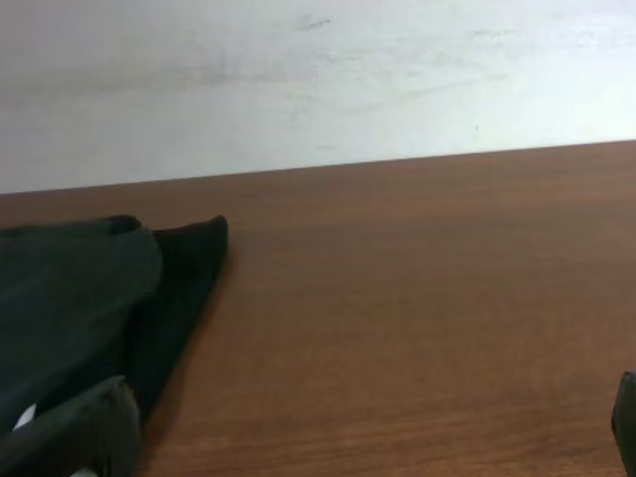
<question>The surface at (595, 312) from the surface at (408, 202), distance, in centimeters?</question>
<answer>22.9 centimeters</answer>
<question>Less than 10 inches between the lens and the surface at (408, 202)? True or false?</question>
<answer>False</answer>
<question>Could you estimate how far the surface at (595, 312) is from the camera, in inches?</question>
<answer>13.2 inches</answer>
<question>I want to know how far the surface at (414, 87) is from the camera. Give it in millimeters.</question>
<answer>567 millimeters</answer>
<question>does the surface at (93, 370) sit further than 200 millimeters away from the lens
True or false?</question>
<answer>True</answer>
